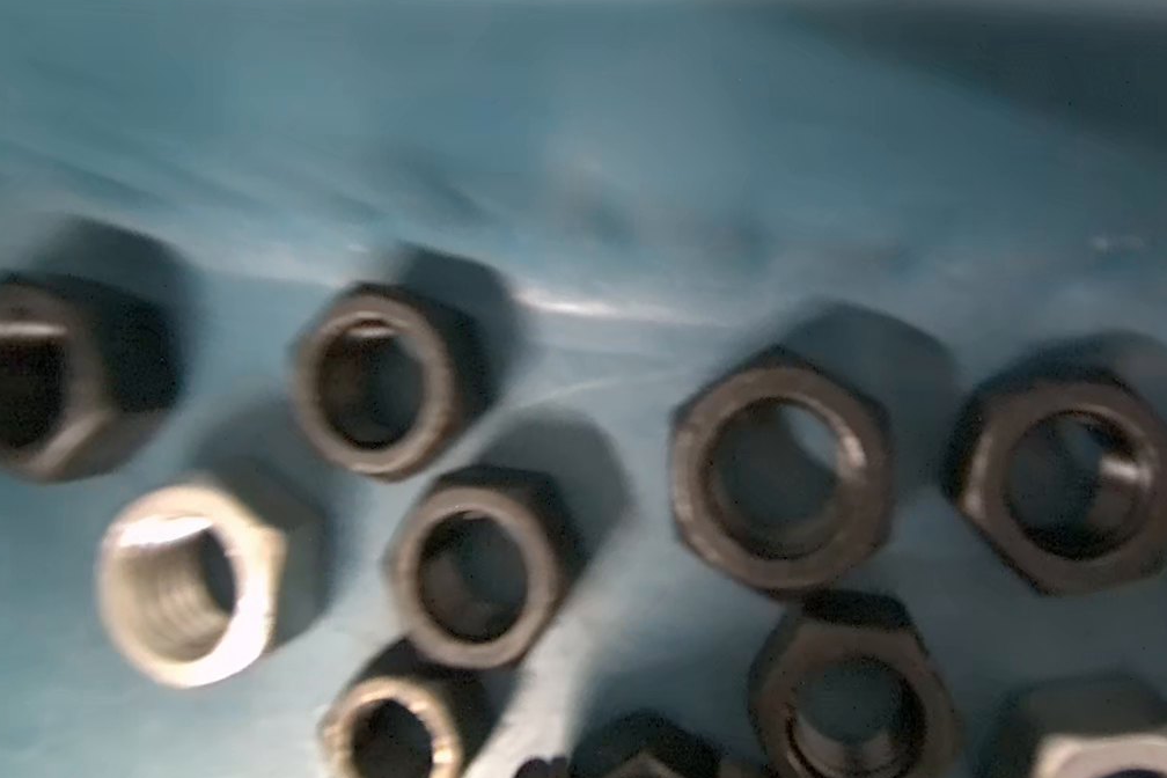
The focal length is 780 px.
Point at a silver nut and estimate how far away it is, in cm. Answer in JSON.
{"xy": [204, 579], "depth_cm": 10.4}
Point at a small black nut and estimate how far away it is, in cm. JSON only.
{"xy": [644, 768], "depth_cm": 9.0}
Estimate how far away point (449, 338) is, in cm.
9.4
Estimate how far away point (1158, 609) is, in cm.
8.9
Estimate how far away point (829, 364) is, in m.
0.095
